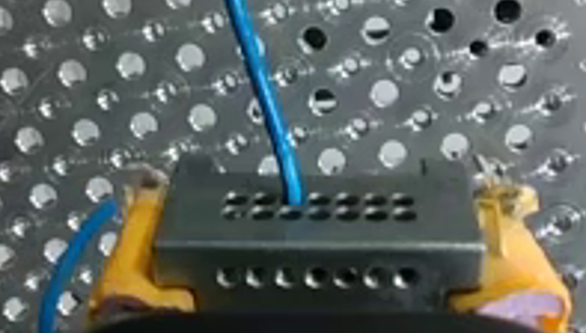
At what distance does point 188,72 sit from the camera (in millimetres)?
290

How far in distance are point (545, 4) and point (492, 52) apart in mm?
21

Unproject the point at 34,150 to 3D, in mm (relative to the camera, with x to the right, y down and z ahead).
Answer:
(-88, -6, 305)

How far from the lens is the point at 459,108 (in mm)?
282

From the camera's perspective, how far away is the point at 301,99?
288 mm

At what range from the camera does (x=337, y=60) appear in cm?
28.3

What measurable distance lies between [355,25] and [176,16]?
57 mm

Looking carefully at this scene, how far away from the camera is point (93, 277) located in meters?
0.316

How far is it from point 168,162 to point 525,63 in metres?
0.121

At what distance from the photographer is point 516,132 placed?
284mm

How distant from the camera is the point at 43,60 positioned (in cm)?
29.6

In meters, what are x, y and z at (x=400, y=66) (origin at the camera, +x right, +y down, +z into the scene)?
(0.034, -0.032, 0.281)

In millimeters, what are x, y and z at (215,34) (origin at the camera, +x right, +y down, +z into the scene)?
(-25, -42, 286)

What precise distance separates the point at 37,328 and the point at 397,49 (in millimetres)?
164

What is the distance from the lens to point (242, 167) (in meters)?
0.298

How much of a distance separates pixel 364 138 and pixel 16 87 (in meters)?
0.118

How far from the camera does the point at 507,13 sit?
27.4cm
